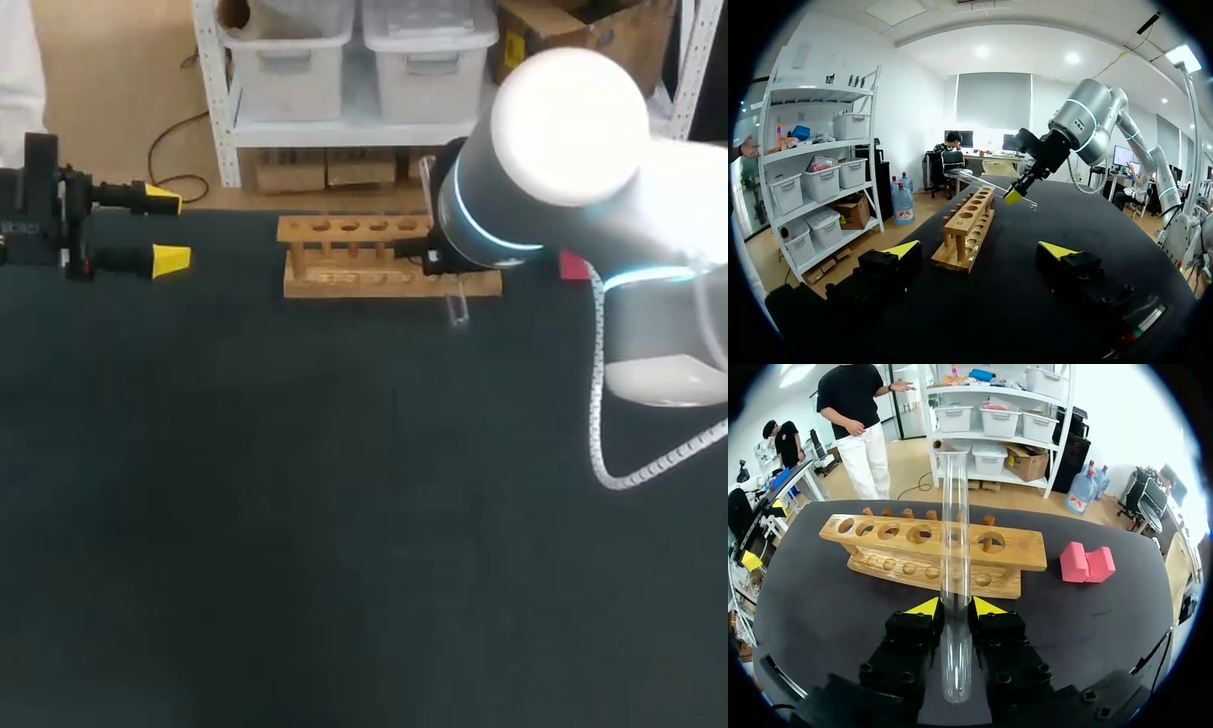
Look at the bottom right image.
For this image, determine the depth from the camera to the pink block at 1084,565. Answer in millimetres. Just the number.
157
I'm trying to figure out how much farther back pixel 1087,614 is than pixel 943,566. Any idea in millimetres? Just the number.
47
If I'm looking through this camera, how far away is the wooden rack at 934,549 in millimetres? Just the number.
121
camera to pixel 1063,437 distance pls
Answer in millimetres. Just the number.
900
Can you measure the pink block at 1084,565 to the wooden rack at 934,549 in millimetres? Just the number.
183
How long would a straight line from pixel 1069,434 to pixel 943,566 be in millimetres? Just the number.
1641
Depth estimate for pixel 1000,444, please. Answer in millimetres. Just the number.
1313
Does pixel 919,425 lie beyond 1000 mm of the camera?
yes
